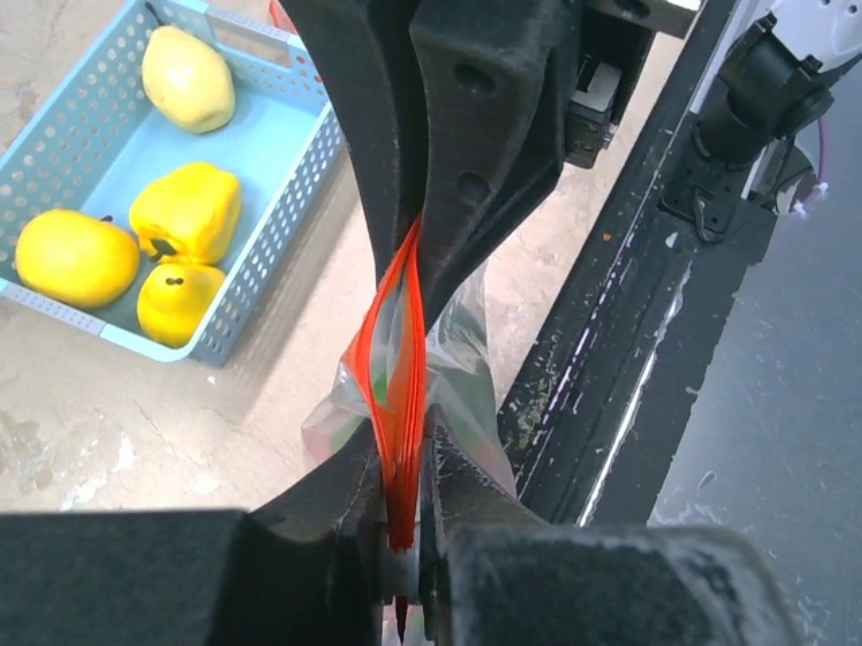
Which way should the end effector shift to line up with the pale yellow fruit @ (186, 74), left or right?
Left
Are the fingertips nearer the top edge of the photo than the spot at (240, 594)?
Yes
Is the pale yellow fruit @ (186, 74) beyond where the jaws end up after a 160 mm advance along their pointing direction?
Yes
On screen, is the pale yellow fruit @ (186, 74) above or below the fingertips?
Above
